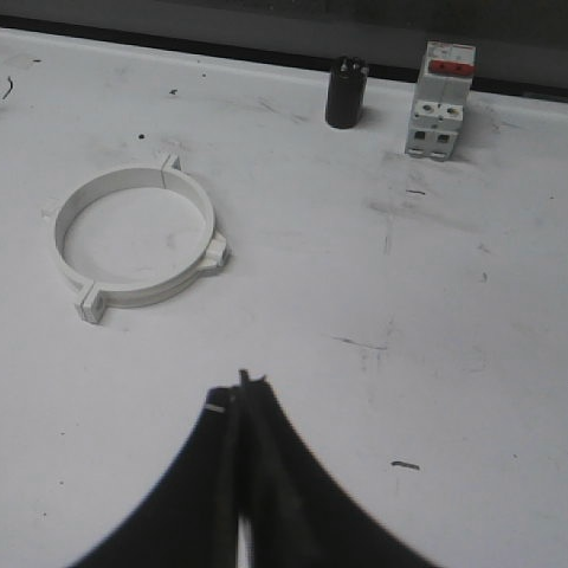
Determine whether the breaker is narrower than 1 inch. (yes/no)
No
